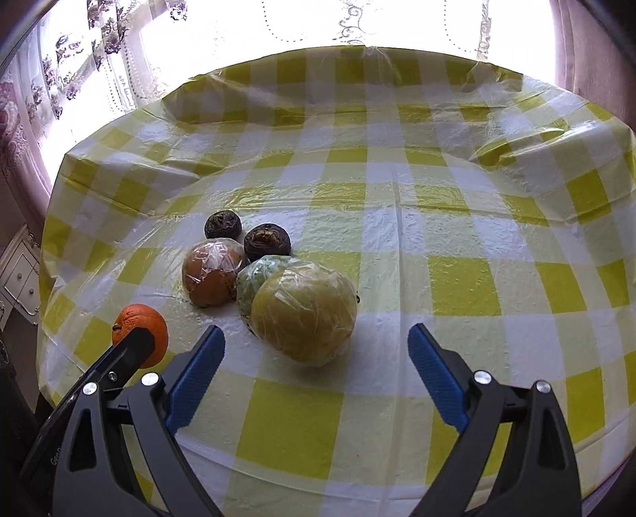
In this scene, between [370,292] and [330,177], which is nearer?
[370,292]

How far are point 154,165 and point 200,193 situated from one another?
11.9 centimetres

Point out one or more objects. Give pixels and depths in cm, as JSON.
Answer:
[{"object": "green wrapped fruit", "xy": [258, 275], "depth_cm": 15.5}, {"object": "tablecloth", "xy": [457, 278], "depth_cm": 16.6}, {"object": "brown wrapped fruit", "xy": [213, 273], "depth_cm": 17.2}, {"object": "large yellow wrapped fruit", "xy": [304, 314], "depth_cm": 12.1}]

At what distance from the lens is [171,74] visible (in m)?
0.387

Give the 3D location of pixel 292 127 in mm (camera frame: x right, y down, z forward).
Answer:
(-44, -240, 392)

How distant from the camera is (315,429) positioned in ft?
0.380

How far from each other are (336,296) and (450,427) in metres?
0.104

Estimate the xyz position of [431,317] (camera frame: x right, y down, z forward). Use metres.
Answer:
(0.077, 0.037, 0.151)

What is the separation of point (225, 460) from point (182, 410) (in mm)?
82

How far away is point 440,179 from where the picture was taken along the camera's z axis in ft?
0.846

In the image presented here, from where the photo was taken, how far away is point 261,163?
13.82 inches

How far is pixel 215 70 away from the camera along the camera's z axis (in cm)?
36.9

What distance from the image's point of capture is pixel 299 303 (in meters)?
0.122

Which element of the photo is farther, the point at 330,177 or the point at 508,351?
the point at 330,177

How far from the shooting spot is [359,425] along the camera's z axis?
0.374 ft

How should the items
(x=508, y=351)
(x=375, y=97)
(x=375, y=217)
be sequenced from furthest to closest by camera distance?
(x=375, y=97) > (x=375, y=217) > (x=508, y=351)

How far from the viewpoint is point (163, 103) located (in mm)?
406

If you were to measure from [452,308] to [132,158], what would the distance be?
0.491 meters
